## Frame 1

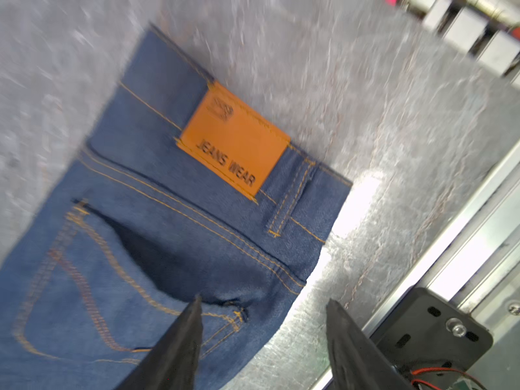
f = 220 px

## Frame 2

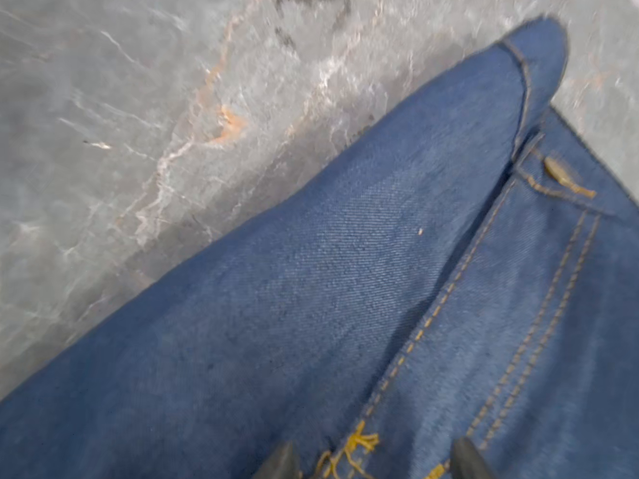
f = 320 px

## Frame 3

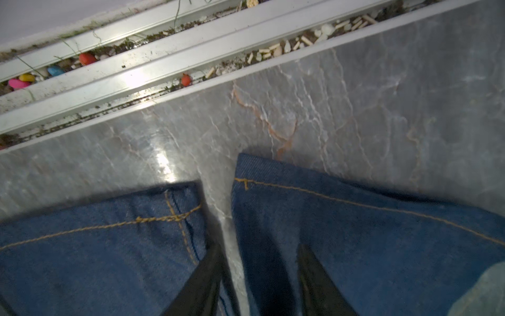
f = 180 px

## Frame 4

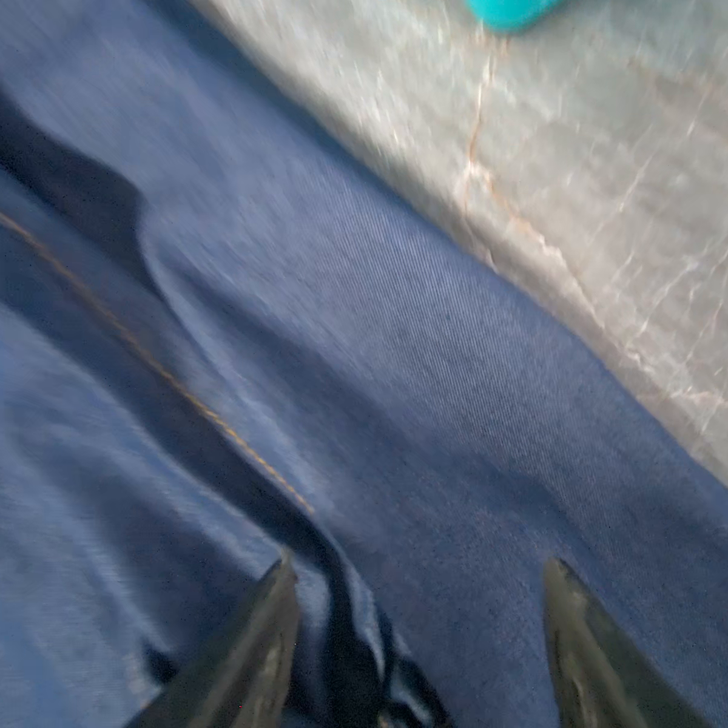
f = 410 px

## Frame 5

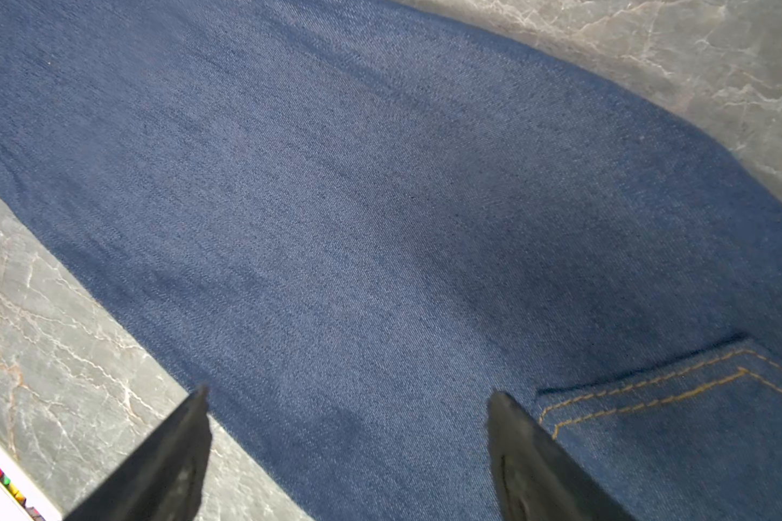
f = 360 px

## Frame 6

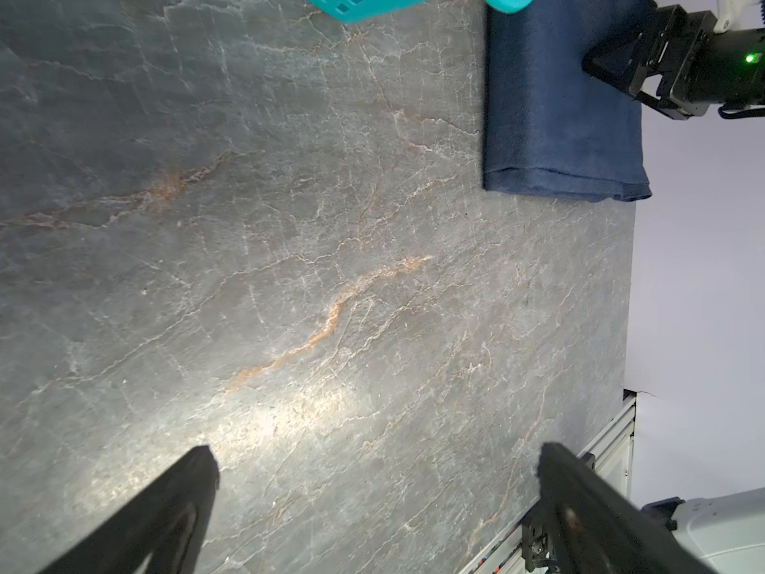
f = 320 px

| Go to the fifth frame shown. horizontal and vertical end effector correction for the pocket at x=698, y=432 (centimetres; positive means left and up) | (-16, -7) |
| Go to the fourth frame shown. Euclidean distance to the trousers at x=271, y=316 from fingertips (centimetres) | 9 |
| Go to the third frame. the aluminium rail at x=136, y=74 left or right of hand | left |
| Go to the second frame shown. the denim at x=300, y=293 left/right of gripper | left |
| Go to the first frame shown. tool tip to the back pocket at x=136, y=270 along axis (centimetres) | 9 |
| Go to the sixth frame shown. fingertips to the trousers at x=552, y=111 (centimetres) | 33 |
